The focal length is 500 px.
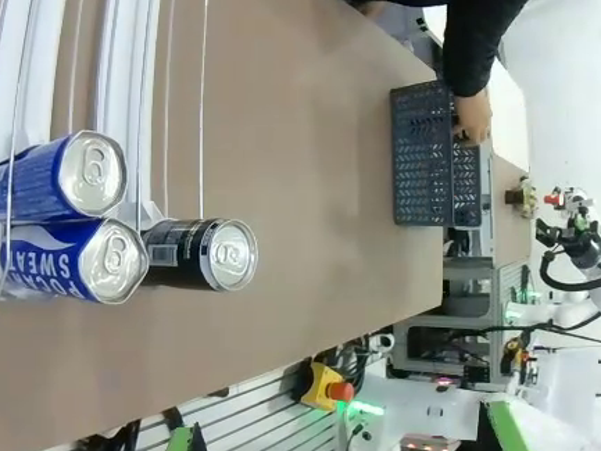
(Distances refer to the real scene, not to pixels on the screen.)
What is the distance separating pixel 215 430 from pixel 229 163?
16.82 inches

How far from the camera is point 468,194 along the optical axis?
42.37 inches

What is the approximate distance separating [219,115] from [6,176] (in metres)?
0.302

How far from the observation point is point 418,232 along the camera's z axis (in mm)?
1082

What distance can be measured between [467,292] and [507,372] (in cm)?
56.7

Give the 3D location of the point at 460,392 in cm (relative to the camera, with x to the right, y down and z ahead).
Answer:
(33.8, 34.9, 98.9)

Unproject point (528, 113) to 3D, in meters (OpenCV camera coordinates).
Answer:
(2.084, -1.073, 4.272)

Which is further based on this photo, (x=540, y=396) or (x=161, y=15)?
(x=540, y=396)

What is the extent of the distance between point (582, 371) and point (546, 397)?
260 millimetres

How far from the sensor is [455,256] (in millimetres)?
3054

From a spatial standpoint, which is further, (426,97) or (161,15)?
(426,97)

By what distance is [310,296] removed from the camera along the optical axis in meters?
0.729

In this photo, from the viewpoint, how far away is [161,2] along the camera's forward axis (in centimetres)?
50.4

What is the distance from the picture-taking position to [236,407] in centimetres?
78.4

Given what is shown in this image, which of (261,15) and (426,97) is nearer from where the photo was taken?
(261,15)

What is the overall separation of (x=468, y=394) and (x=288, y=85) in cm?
72.0

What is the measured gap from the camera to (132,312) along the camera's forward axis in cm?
47.1

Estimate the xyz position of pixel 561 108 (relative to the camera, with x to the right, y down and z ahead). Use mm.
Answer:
(2338, -1099, 4075)

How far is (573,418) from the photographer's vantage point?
231.7cm

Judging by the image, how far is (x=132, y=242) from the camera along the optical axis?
0.309 metres

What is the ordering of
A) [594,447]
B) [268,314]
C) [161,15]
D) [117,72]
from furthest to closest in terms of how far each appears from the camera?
[594,447]
[268,314]
[161,15]
[117,72]

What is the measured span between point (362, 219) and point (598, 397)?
365.4 cm

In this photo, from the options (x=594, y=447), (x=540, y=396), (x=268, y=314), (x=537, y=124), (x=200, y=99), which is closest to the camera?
(x=200, y=99)
